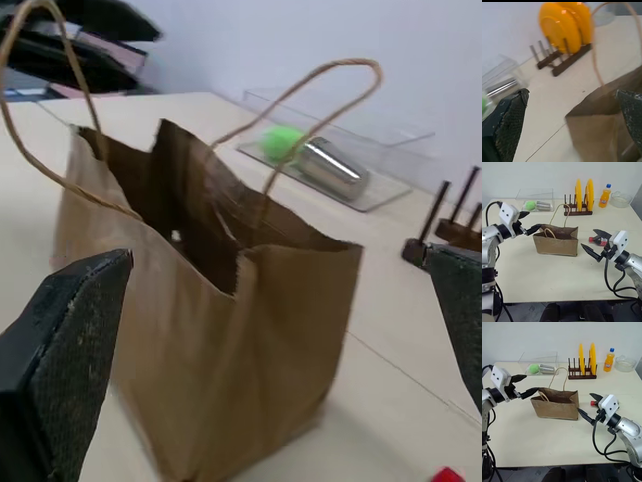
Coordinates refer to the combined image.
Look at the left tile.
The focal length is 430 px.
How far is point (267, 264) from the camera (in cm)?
16.4
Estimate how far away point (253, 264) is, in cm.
16.0
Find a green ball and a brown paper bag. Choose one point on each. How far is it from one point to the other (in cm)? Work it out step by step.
Green ball: at (278, 142), depth ~ 61.5 cm
Brown paper bag: at (207, 343), depth ~ 17.4 cm
Offset in the image plane ~ 18.0 cm
Depth offset = 61.5 - 17.4 = 44.1 cm
Distance = sqrt(offset in the image plane**2 + depth offset**2) = sqrt(18.0**2 + 44.1**2) = 47.6 cm
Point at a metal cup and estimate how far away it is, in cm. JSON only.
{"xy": [331, 169], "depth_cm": 57.9}
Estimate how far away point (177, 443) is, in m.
0.207
